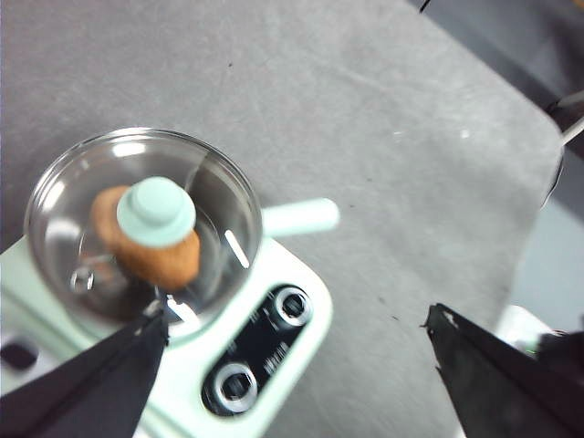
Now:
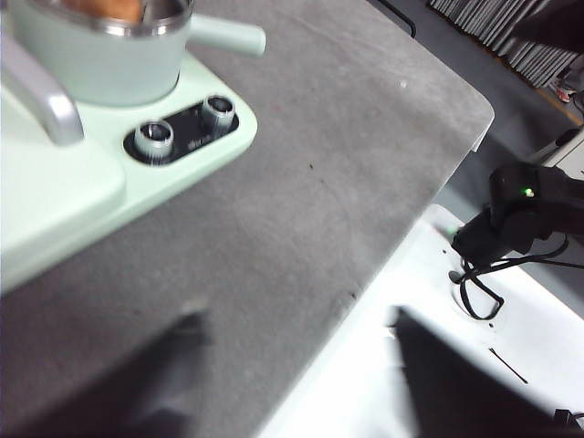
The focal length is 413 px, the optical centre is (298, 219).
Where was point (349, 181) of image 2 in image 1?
[423, 306]
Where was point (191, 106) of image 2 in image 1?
[259, 304]
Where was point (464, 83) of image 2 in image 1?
[528, 106]
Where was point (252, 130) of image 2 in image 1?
[327, 313]
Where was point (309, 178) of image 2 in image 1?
[382, 319]
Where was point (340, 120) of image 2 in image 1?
[403, 217]
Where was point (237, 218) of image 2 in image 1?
[318, 407]
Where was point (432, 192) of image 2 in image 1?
[508, 290]
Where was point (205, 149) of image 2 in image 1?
[285, 364]
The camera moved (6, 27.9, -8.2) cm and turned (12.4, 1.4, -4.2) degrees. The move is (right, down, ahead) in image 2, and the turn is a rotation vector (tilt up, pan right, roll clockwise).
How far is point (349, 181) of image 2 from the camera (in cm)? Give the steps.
Same point in image 1: (423, 306)
Lens distortion: small
Corrected for the turn = (423, 306) rotated by (-12.4, -1.4, 4.2) degrees = (410, 414)
Shift in y = 414 − 181 = 233 px
Pixels from centre = 414 − 219 = 195 px
Depth = (focal length × move down − pixels from centre × move ahead) / shift = (413 × 27.9 − 195 × (-8.2)) / 233 = (11522.7 − (-1599)) / 233 = 13121.7 / 233 = 56.3 cm
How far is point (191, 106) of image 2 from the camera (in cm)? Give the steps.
Same point in image 1: (259, 304)
Lens distortion: small
Corrected for the turn = (259, 304) rotated by (-12.4, -1.4, 4.2) degrees = (236, 400)
Shift in y = 400 − 106 = 294 px
Pixels from centre = 400 − 219 = 181 px
Depth = (focal length × move down − pixels from centre × move ahead) / shift = (413 × 27.9 − 181 × (-8.2)) / 294 = (11522.7 − (-1484.2)) / 294 = 13006.9 / 294 = 44.2 cm
